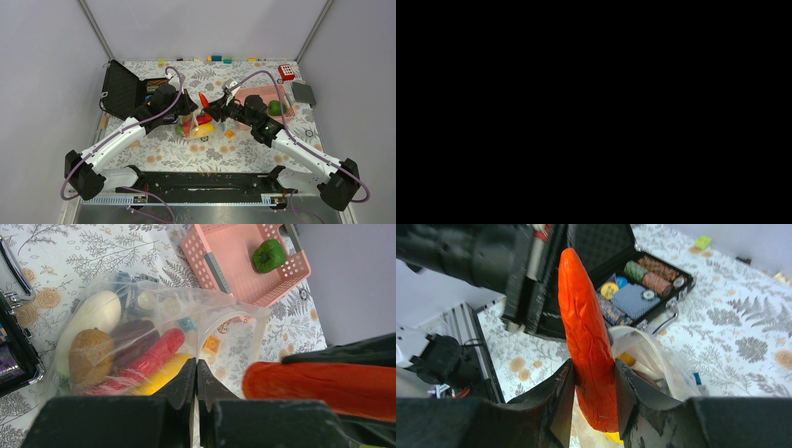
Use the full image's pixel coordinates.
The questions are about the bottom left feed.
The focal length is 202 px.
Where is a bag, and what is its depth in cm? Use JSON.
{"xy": [140, 317], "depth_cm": 31.7}
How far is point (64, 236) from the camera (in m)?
0.309
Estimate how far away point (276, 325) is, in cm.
54.8
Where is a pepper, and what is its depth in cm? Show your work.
Position in the image: (269, 255)
Endpoints: (261, 244), (274, 269)
Span in the image = sqrt((274 - 261)^2 + (269 - 244)^2) = 28 px
Real span ≈ 6.7 cm
Depth = focal length * real span / span in the image = 202 * 6.7 / 28 = 48.3 cm
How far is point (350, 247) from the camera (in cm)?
56.9
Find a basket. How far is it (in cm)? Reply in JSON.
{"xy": [196, 252], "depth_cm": 38.0}
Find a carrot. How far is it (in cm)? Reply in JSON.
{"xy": [317, 385], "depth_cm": 11.8}
